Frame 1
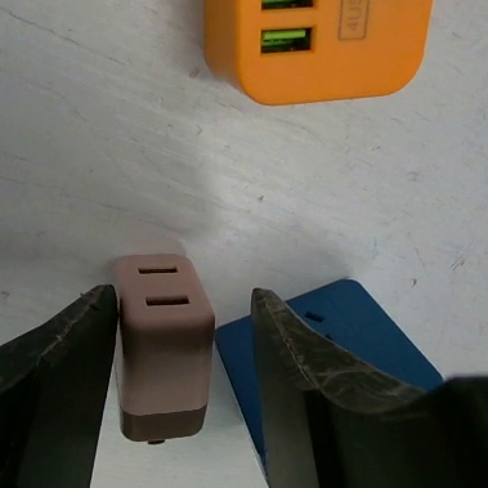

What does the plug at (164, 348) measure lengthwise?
Around 2.3 inches long.
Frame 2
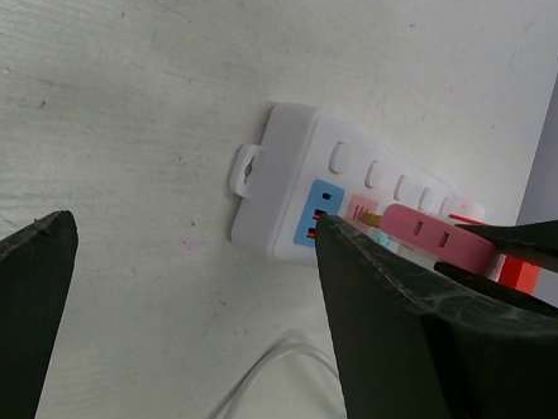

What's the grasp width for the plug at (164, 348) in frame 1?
I'd say 1.0 inches.
